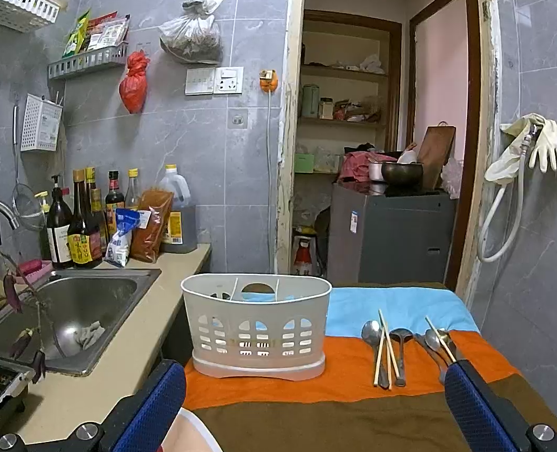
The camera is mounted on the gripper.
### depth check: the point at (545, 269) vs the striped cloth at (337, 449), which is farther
The point at (545, 269)

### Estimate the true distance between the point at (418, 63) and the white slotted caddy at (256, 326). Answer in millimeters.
~2128 mm

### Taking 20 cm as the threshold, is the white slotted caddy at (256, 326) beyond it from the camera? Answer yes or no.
Yes

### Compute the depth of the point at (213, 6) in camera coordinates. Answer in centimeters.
~77.6 cm

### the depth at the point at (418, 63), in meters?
~1.831 m

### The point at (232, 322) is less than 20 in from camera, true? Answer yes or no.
Yes

